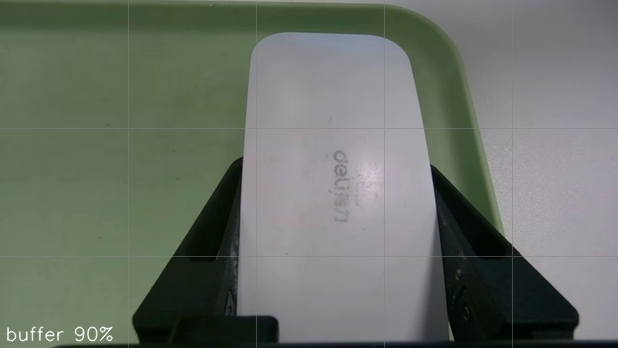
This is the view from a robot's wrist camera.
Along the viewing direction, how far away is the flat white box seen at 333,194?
The camera is 10.0 centimetres from the flat white box seen at 333,194.
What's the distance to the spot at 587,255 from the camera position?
The depth is 12.8 centimetres.
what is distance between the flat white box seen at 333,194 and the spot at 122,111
Looks like 10.3 centimetres.
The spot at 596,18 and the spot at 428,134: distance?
My estimate is 13.0 centimetres.
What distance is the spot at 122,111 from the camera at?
13.6 centimetres from the camera.
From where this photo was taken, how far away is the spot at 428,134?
The depth is 13.9 centimetres.
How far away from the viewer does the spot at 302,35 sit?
12.6 centimetres, roughly.
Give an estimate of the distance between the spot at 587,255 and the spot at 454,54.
About 10.3 centimetres apart.
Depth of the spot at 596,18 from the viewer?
About 17.2 centimetres from the camera.
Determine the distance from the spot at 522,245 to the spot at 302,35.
Best guess: 12.6 centimetres.
